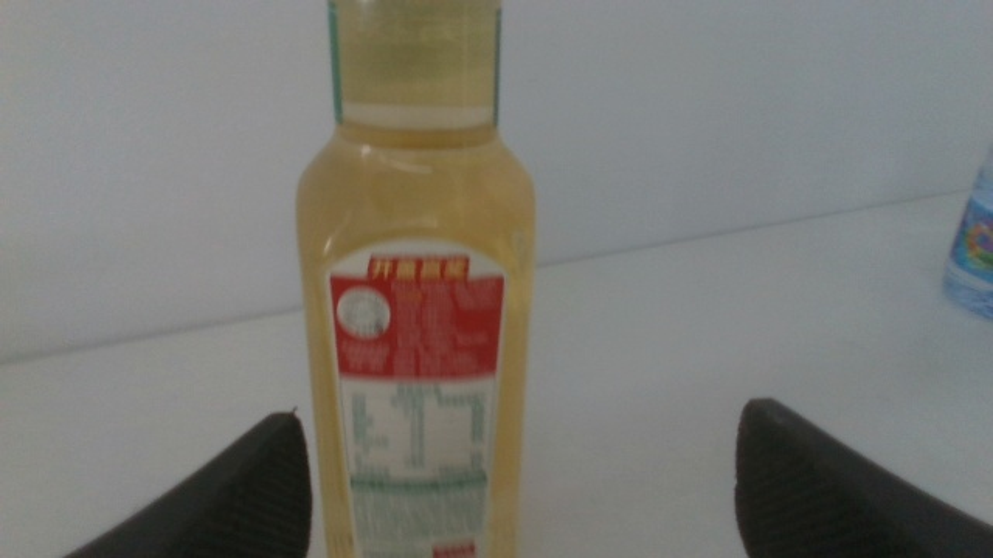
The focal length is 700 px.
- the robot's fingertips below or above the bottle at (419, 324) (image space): below
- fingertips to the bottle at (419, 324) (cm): 6
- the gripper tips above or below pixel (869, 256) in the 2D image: below
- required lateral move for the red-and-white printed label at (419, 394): left
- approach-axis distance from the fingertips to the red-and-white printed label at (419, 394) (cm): 6
